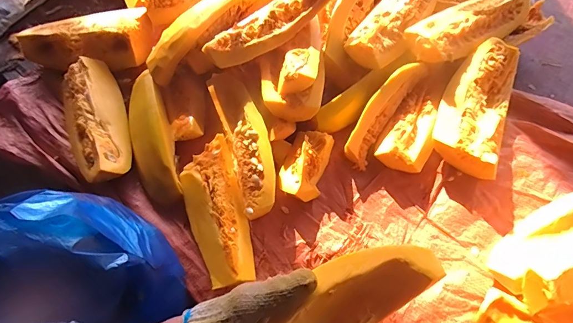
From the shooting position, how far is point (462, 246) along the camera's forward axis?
433 mm

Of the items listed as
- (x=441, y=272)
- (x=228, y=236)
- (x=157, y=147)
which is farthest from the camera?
(x=157, y=147)

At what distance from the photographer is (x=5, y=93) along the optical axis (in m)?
0.532

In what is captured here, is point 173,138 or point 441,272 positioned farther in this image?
point 173,138

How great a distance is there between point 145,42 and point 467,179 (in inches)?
19.10

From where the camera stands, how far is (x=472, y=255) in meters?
0.427

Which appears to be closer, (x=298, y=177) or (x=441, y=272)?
(x=441, y=272)

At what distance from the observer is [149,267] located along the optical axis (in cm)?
35.0

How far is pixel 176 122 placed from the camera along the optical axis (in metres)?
0.495

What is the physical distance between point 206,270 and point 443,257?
27.2 cm

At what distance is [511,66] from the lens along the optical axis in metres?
0.481

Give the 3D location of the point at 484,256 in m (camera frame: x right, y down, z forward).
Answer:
(0.222, 0.106, 0.424)

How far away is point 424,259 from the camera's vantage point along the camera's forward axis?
0.299m

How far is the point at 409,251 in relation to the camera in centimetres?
30.5

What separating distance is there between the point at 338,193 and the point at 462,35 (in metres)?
0.260

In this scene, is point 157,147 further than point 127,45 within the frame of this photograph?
No

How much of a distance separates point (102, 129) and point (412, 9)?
0.449 meters

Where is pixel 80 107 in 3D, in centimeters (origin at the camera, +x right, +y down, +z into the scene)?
(-28.3, -7.4, 48.9)

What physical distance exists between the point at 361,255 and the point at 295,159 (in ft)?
0.564

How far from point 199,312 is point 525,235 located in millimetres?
362

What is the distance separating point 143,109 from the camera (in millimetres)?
472

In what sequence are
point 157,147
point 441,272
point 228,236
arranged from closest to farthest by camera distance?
point 441,272 → point 228,236 → point 157,147

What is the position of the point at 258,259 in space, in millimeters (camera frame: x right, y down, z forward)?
(-34, 115, 436)
